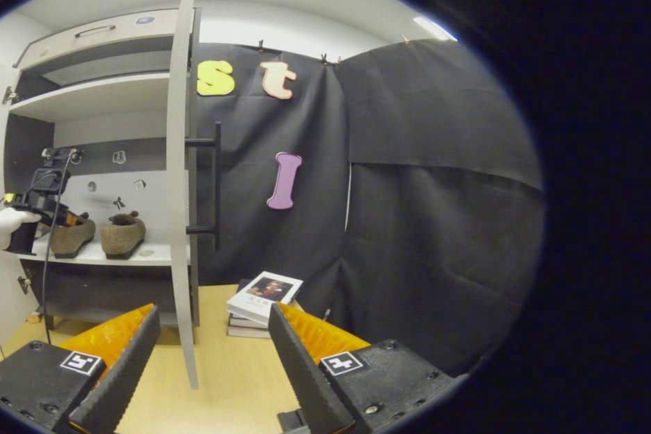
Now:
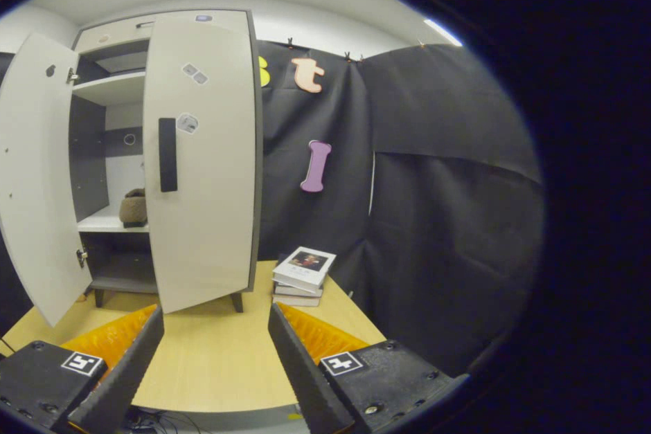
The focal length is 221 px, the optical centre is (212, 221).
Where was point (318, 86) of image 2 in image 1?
[288, 92]
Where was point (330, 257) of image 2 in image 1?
[296, 283]
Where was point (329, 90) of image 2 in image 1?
[301, 96]
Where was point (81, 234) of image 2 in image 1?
[22, 262]
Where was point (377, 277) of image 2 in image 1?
[355, 298]
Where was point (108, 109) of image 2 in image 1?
[56, 125]
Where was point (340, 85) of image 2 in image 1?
[314, 90]
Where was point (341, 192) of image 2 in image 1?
[313, 208]
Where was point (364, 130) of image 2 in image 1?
[340, 139]
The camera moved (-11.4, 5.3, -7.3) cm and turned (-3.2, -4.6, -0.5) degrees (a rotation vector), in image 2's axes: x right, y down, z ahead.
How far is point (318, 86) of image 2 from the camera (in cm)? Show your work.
Same point in image 1: (288, 92)
Lens distortion: too large to triangulate
Estimated depth ≈ 86.5 cm
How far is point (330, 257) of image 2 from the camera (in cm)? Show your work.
Same point in image 1: (296, 283)
Lens distortion: too large to triangulate
Estimated depth ≈ 76.1 cm
